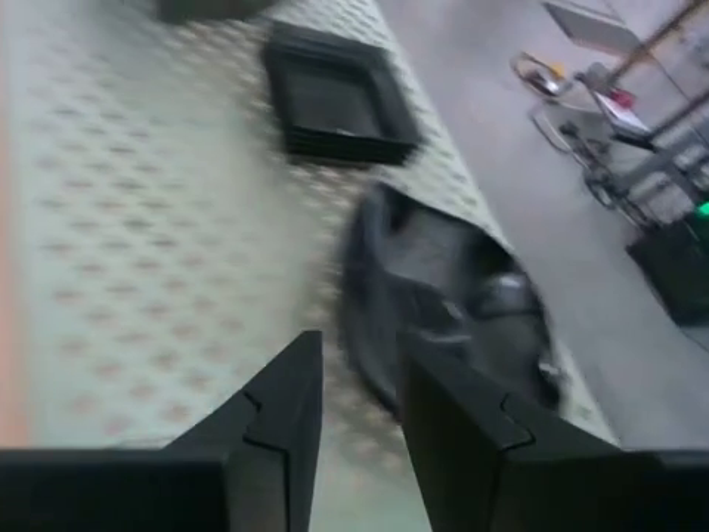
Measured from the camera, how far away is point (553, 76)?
3310 mm

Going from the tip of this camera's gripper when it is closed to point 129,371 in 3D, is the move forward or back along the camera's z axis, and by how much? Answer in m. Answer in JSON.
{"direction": "forward", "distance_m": 0.022}

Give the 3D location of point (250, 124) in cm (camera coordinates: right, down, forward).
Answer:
(-4.6, -6.1, 20.7)

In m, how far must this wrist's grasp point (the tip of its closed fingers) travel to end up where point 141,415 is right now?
0.066

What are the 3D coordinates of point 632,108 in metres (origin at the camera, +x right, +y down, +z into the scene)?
(1.836, -1.043, 3.343)

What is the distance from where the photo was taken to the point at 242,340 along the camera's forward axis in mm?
154

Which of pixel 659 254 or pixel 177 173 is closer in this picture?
pixel 177 173

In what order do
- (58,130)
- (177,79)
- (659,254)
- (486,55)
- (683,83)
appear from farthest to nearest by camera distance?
(683,83), (486,55), (659,254), (177,79), (58,130)

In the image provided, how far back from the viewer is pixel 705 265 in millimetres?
2349

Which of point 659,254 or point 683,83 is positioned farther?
point 683,83

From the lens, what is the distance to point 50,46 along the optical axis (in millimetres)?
175

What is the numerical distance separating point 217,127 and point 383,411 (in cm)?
13.0

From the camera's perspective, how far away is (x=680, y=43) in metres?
3.383

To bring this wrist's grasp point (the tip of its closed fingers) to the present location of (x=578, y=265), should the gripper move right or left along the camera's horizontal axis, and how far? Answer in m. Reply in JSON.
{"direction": "right", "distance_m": 1.021}

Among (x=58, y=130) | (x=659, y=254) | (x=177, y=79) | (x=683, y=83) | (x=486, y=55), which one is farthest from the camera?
(x=683, y=83)

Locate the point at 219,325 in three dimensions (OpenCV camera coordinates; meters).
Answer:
(-0.044, 0.019, 0.152)

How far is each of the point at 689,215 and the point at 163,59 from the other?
9.203ft

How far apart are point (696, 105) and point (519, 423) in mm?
3666

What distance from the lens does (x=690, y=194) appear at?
2.669 metres

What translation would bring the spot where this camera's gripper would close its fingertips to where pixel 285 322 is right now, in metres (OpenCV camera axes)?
(-0.025, 0.000, 0.055)

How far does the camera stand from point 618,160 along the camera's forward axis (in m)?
3.067

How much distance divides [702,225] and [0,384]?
282.7cm

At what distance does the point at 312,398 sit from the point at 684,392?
8.433 feet

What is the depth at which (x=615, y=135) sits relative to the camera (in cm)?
309.1

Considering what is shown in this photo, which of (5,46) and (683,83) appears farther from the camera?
(683,83)

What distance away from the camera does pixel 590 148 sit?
9.842 feet

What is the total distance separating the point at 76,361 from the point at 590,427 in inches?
8.13
